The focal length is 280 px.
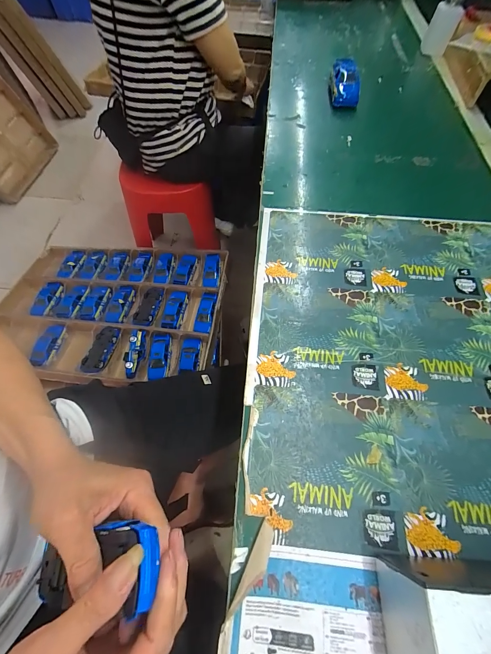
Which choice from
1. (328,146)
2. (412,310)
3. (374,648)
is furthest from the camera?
(328,146)

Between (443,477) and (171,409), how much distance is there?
1.420ft

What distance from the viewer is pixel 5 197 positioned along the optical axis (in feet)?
4.812

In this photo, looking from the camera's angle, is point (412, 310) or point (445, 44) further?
point (445, 44)

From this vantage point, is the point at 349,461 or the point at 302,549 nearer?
the point at 302,549

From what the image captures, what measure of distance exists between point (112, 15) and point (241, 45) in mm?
887

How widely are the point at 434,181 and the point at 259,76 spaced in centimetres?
106.2

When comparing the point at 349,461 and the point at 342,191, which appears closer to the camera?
the point at 349,461

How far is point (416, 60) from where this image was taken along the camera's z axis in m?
0.706

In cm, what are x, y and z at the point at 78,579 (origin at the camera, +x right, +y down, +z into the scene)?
(-11.5, 17.4, 19.0)

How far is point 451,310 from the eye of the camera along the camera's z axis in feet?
1.153

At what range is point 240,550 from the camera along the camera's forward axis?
0.789 ft

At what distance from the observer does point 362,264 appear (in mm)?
385

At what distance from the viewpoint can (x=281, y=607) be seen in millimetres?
223

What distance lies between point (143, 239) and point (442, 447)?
1.028 meters

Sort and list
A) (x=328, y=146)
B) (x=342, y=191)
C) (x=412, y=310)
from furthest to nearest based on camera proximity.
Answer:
(x=328, y=146), (x=342, y=191), (x=412, y=310)

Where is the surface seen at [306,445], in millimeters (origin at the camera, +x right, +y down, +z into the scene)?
(61, 119, 278)

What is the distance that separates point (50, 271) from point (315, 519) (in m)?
1.030

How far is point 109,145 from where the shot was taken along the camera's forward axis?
6.045 feet

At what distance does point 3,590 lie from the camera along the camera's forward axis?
0.267 meters

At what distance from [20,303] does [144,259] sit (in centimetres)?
43.9

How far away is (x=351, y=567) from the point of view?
0.234 metres

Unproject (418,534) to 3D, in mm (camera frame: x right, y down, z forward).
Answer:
(152, 183, 245)
